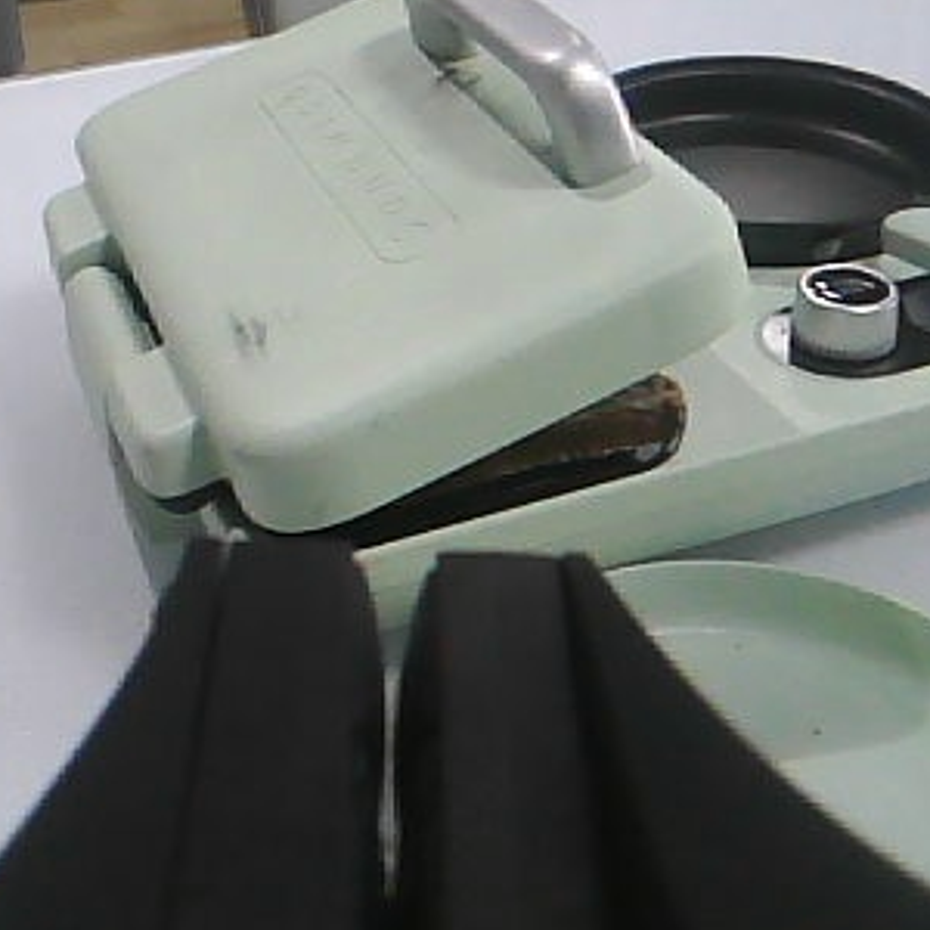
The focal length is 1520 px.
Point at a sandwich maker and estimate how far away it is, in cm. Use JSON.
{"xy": [413, 286], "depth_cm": 44.1}
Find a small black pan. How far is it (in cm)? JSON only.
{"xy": [813, 147], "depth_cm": 65.3}
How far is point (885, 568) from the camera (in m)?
0.500
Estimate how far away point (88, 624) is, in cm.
48.9
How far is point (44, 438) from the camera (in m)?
0.579
